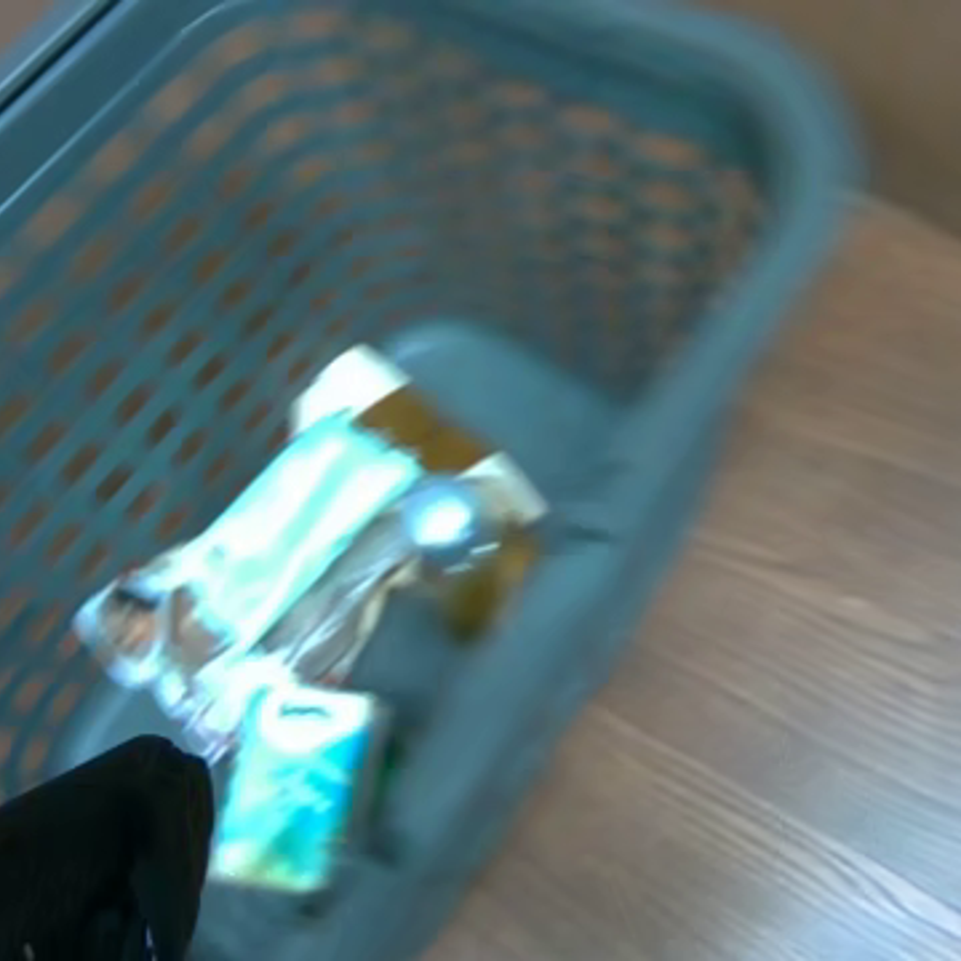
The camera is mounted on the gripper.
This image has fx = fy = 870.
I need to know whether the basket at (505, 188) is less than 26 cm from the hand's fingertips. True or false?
False

